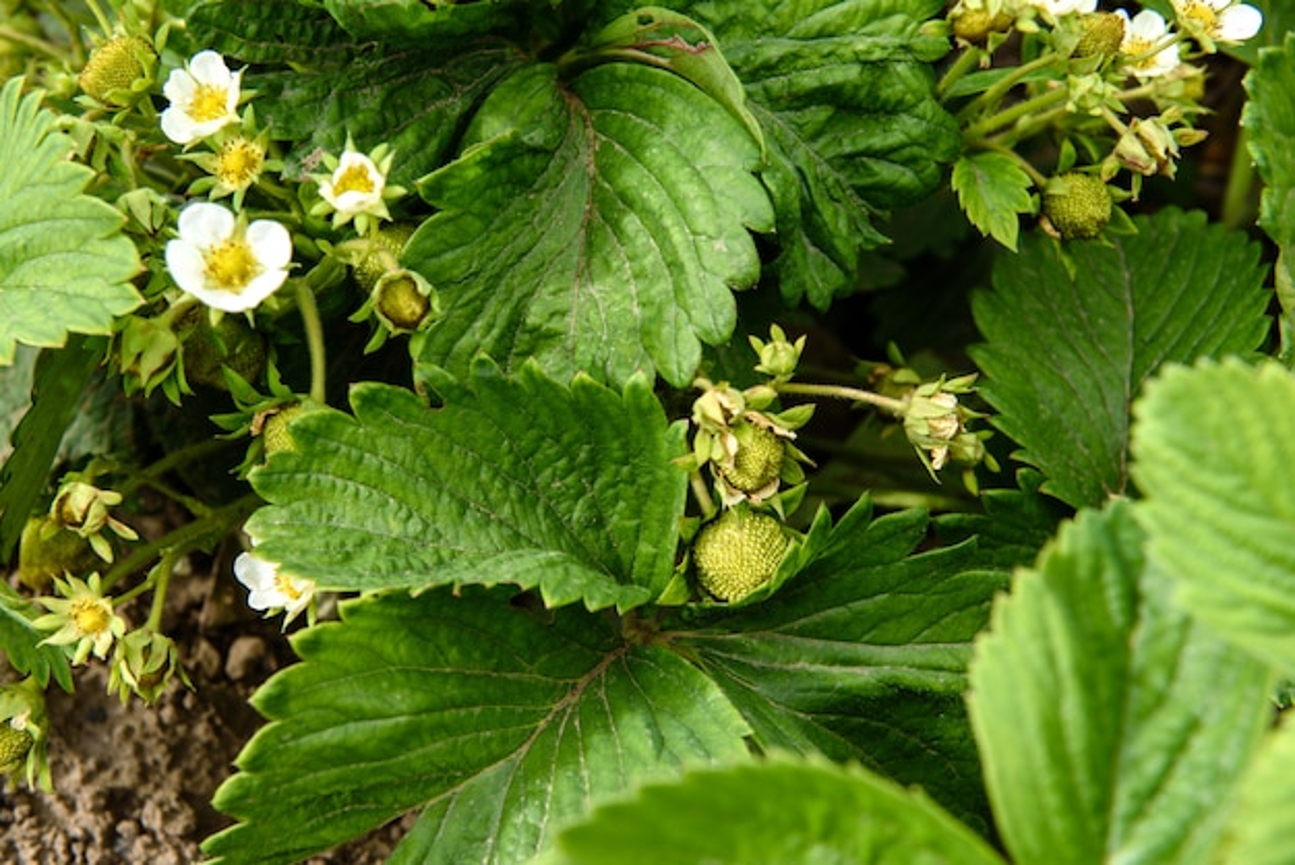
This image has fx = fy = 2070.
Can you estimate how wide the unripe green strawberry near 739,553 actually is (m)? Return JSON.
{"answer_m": 0.019}
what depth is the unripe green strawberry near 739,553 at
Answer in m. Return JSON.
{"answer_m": 0.394}
